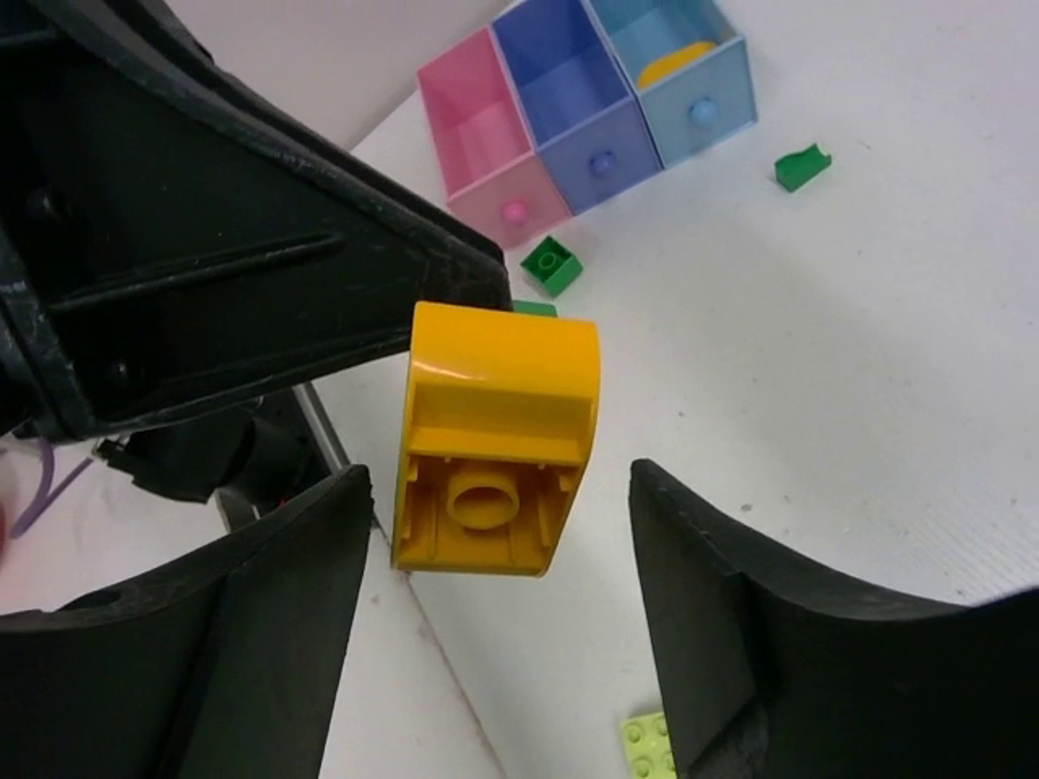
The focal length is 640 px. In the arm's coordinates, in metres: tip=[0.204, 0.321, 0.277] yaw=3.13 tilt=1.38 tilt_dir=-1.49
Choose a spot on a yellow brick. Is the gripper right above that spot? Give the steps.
Yellow brick: at (495, 430)
Where the gripper would land: (704, 621)
Offset right in the image: about 0.018 m (as if seen from straight overhead; perspective puts the point's pixel left of the landing spot)
Offset up in the image: about -0.007 m (as if seen from straight overhead; perspective puts the point's pixel above the landing spot)
Image right, in the arm's axes = (cos(yaw), sin(yaw)) = (cos(3.13), sin(3.13)) = (-1.000, 0.012)
Image up, in the arm's axes = (-sin(yaw), cos(yaw)) = (-0.012, -1.000)
Move = offset right * image right + offset up * image up = 0.018 * (-1.000, 0.012) + (-0.007) * (-0.012, -1.000) = (-0.018, 0.007) m
Target = tip + move = (0.204, 0.321) + (-0.018, 0.007) = (0.186, 0.328) m
Length of the move = sqrt((-0.018)^2 + 0.007^2) = 0.019 m
Lined up (within 0.02 m)? 0.019 < 0.02, so yes
